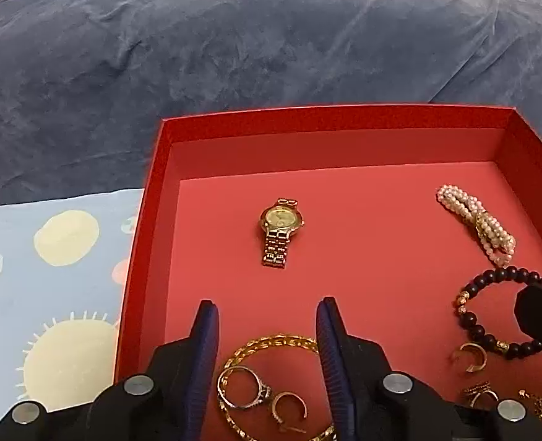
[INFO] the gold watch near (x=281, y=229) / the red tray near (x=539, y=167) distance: 6.8 inches
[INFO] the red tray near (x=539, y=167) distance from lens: 8.0 inches
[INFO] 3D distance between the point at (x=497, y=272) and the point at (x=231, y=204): 6.5 inches
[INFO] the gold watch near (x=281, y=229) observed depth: 7.9 inches
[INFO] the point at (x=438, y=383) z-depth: 6.2 inches
